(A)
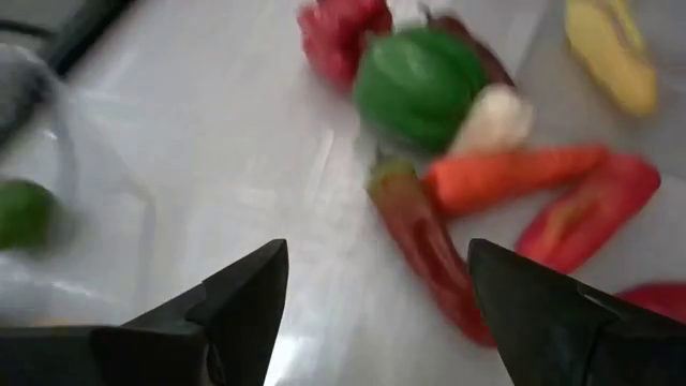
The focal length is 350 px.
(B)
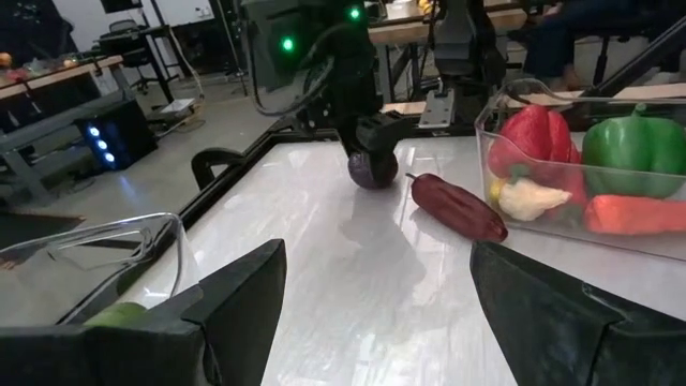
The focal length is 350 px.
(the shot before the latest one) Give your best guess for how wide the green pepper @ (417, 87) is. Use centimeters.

roughly 8.0 centimetres

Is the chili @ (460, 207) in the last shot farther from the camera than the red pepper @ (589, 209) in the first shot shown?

yes

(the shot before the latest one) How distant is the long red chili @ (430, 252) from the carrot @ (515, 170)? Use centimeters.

roughly 8.1 centimetres

